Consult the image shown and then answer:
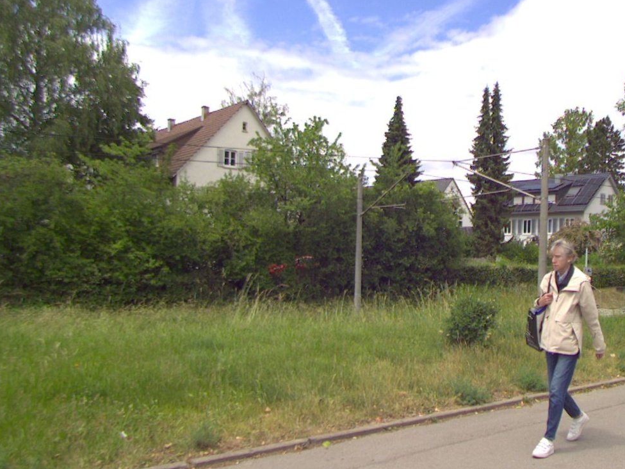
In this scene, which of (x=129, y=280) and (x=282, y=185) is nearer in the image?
(x=129, y=280)

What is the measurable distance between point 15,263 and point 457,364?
23.8 m

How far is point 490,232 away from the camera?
52.1 meters

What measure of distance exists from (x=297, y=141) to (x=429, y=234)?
8.90 m

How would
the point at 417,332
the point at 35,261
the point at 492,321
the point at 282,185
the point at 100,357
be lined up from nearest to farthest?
the point at 100,357 < the point at 492,321 < the point at 417,332 < the point at 35,261 < the point at 282,185

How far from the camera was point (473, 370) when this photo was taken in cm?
731

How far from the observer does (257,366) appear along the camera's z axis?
6748 mm

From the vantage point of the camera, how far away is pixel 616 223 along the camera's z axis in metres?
17.9

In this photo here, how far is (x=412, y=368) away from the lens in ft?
23.5

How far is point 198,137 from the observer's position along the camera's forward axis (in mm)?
46479

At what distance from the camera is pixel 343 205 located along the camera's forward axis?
103 feet

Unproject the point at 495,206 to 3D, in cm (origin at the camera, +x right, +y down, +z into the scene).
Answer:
(1538, -228, 5232)

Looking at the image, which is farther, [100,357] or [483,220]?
[483,220]

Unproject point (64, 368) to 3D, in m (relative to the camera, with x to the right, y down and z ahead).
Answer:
(-2.27, 1.20, 6.09)

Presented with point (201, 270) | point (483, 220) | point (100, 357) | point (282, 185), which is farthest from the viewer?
point (483, 220)

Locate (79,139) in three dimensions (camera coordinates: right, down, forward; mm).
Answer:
(-12206, -4774, 35417)

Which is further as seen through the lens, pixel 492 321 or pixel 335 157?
pixel 335 157

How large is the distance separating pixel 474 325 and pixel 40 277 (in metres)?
23.4

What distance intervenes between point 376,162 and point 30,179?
1659cm

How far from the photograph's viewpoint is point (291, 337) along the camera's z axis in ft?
27.6

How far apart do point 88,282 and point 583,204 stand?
162 feet

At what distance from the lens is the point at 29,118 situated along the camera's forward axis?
116 ft

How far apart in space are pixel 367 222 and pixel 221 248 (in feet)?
28.8
